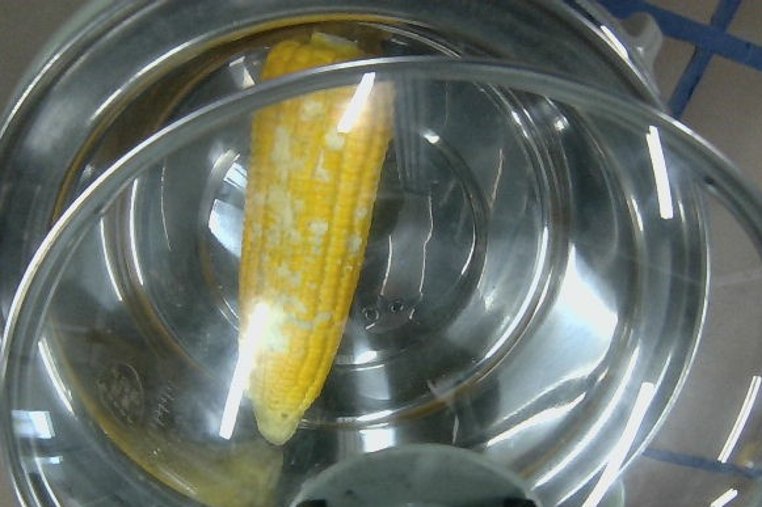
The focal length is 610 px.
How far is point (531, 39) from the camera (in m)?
0.17
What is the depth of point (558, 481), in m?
0.26
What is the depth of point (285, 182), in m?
0.22
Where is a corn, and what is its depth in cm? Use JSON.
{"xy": [319, 144], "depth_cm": 20.8}
